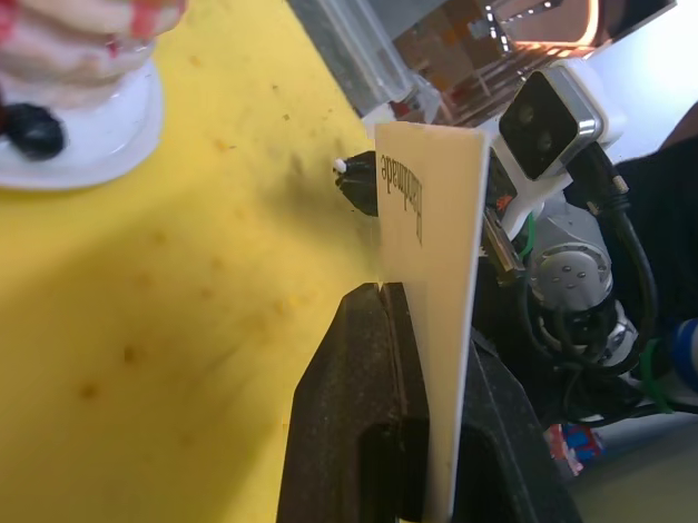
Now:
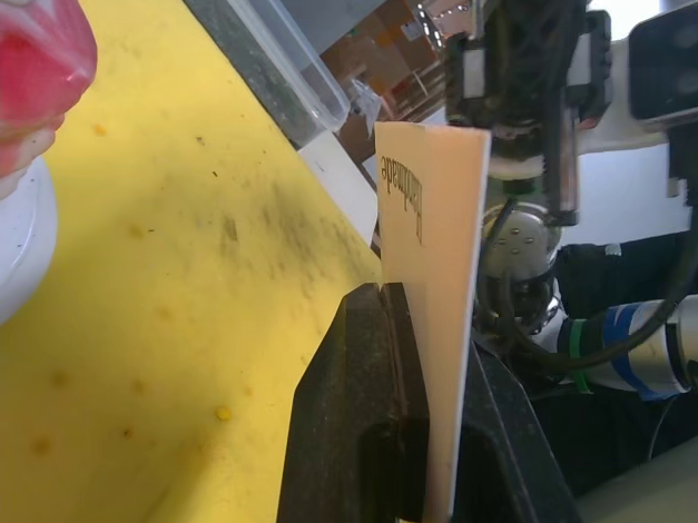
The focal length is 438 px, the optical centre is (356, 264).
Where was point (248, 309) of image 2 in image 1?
[308, 234]
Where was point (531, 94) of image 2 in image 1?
moved
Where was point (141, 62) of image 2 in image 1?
[230, 14]
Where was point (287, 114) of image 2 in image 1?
[353, 83]
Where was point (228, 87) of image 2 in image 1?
[301, 50]
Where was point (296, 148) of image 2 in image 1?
[359, 116]
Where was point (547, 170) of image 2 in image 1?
moved
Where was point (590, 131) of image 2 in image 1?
moved
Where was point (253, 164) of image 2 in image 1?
[319, 118]
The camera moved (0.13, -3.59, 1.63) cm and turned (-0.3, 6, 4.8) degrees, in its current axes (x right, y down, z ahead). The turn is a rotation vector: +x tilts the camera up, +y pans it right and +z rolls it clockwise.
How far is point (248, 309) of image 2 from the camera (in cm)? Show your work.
In image 1: (308, 234)
Lens distortion: small
With the camera's turn undone = (308, 234) rotated by (0.3, -6, -4.8) degrees = (258, 237)
Parallax in y = 237 - 309 = -72 px
Pixels from centre = 237 - 264 = -27 px
Depth = (focal length * move down - pixels from centre * move ahead) / parallax = (438 * (-3.59) - (-27) * 1.63) / (-72) = (-1572.42 - (-44.01)) / (-72) = -1528.41 / (-72) = 21.2 cm
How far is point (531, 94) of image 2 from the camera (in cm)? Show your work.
In image 1: it moved, so can't triangulate
Depth by eye ≈ 16.9 cm
